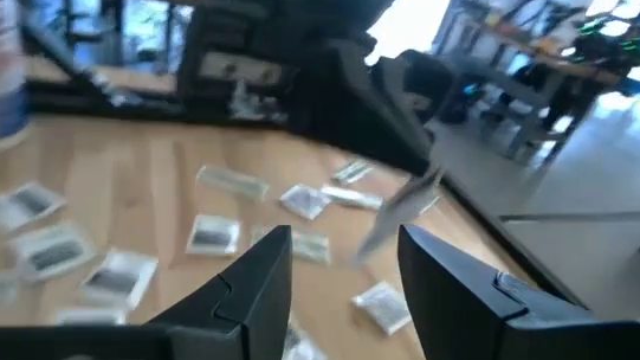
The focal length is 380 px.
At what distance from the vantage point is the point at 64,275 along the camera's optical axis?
321mm

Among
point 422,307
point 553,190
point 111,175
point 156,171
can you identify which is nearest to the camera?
point 422,307

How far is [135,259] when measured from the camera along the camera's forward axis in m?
0.353

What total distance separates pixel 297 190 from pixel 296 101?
1.053 feet

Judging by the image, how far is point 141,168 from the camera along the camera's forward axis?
46.6cm

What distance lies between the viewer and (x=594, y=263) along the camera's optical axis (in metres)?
2.282

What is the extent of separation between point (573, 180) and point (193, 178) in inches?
142.19

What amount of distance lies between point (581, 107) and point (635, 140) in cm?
136.3

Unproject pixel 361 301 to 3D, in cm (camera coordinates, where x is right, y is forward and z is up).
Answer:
(4.2, 39.0, -12.2)

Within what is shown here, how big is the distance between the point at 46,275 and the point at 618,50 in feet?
13.066

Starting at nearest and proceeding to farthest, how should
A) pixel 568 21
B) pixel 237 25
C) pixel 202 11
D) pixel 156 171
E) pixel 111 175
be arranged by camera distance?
pixel 202 11 → pixel 237 25 → pixel 111 175 → pixel 156 171 → pixel 568 21

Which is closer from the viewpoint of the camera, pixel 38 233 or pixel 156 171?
pixel 38 233

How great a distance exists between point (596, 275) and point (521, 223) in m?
0.480

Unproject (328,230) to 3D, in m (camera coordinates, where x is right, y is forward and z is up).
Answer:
(0.010, 0.469, -0.061)

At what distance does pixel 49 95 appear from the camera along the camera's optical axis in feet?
1.670

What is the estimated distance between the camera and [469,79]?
3.487 metres

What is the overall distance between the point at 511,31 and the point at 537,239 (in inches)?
79.59

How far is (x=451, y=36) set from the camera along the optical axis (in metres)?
3.968

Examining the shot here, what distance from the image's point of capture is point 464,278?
0.074 meters

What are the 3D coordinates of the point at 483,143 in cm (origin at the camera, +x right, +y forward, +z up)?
(144.9, 342.1, 32.1)

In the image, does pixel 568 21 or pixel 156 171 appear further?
pixel 568 21

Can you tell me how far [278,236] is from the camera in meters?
0.097
